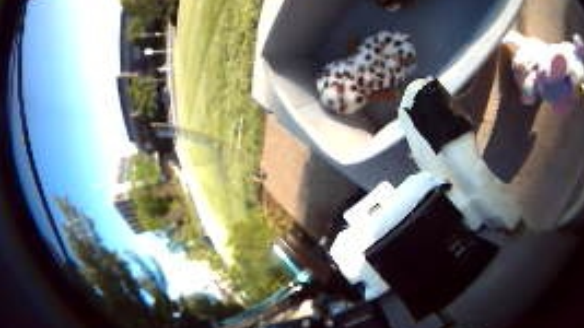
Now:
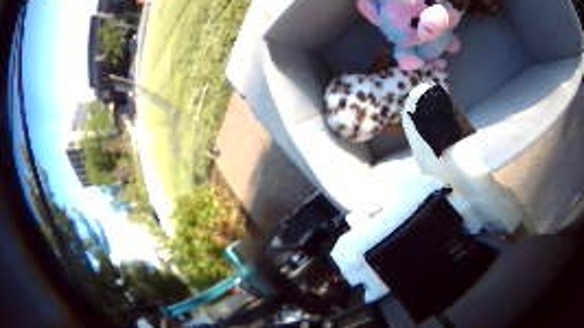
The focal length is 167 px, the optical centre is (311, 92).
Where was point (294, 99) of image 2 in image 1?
[293, 91]
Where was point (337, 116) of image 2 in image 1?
[325, 95]
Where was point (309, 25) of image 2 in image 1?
[292, 36]
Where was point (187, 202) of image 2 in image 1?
[240, 227]
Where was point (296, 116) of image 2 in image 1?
[296, 103]
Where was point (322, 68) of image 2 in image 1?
[317, 66]
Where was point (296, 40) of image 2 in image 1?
[288, 50]
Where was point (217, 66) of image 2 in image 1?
[248, 96]
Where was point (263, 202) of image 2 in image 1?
[315, 214]
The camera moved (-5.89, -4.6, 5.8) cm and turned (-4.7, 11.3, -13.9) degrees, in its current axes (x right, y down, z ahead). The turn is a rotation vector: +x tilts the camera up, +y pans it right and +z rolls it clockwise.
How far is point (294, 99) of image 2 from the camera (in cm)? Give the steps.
Same point in image 1: (293, 91)
Lens distortion: small
Without the rotation = (293, 91) rotated by (4.7, -11.3, 13.9) degrees = (261, 68)
Parallax in x = 261 - 294 = -33 px
Pixels from centre = 261 - 311 = -50 px
Depth = (focal length × move right - pixels from centre × move ahead) / parallax = (167 × (-5.89) - (-50) × 5.8) / (-33) = (-983.63 - (-290)) / (-33) = -693.63 / (-33) = 21.0 cm
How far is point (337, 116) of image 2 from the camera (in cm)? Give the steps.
Same point in image 1: (325, 95)
Lens distortion: small
Without the rotation = (325, 95) rotated by (4.7, -11.3, 13.9) degrees = (293, 81)
Parallax in x = 293 - 337 = -44 px
Pixels from centre = 293 - 311 = -18 px
Depth = (focal length × move right - pixels from centre × move ahead) / parallax = (167 × (-5.89) - (-18) × 5.8) / (-44) = (-983.63 - (-104.4)) / (-44) = -879.23 / (-44) = 20.0 cm
